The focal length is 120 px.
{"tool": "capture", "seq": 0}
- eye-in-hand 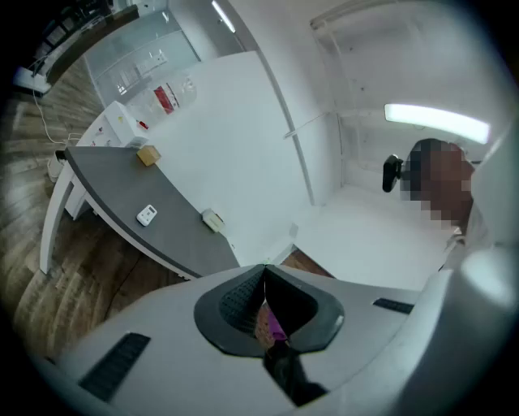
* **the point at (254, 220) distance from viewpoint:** 1.47 m
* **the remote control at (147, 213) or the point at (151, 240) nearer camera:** The point at (151, 240)
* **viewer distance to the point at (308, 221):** 2.04 m
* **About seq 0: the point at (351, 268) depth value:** 1.30 m
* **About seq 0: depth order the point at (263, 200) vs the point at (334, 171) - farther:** The point at (334, 171)
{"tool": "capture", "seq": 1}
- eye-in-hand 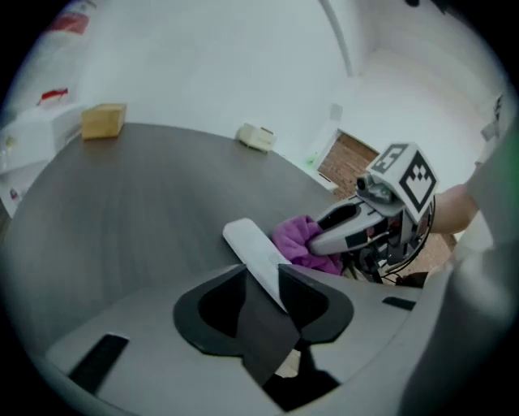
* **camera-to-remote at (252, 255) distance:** 0.13 m
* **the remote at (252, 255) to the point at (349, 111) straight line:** 2.00 m
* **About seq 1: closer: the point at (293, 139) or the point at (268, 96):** The point at (268, 96)
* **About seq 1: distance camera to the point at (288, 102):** 0.76 m
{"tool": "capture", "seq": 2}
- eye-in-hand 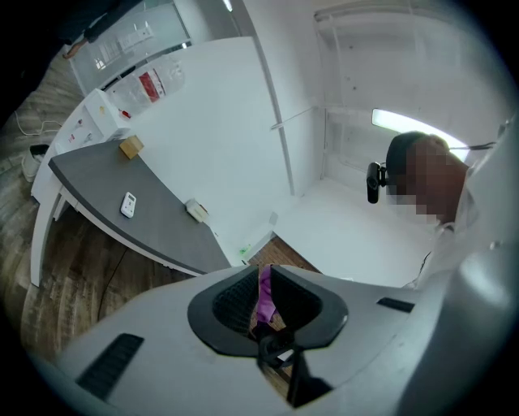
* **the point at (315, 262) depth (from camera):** 1.62 m
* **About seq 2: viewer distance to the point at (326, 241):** 1.73 m
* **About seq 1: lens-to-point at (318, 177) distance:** 1.04 m
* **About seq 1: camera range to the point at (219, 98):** 0.49 m
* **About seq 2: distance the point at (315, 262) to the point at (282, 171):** 1.41 m
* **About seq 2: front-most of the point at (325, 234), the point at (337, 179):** The point at (325, 234)
